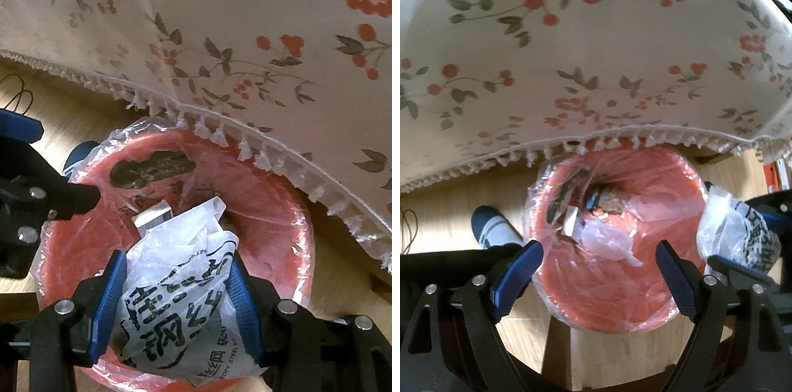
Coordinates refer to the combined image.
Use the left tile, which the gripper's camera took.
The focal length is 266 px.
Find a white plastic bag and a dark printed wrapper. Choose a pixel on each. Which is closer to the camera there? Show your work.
White plastic bag: at (175, 302), depth ≈ 9.0 cm
Dark printed wrapper: at (152, 169), depth ≈ 35.3 cm
Depths: 9.0 < 35.3
Closer: white plastic bag
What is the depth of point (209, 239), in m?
0.114
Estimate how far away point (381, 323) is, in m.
0.415
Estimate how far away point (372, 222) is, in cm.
17.3
